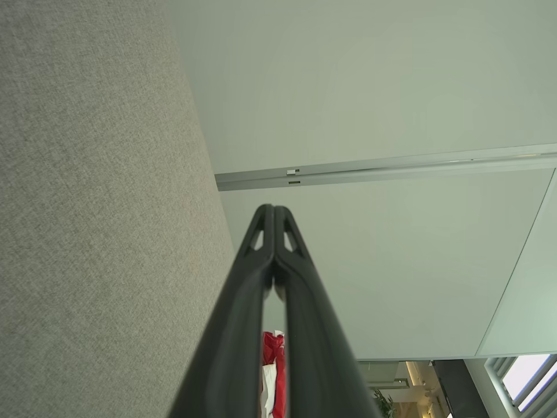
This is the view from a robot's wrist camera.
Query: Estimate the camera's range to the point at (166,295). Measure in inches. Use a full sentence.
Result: Looking through the camera, the point at (166,295) is about 10 inches away.
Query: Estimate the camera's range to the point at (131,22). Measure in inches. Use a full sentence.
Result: Looking through the camera, the point at (131,22) is about 9 inches away.
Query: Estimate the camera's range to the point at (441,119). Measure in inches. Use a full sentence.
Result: Looking through the camera, the point at (441,119) is about 26 inches away.
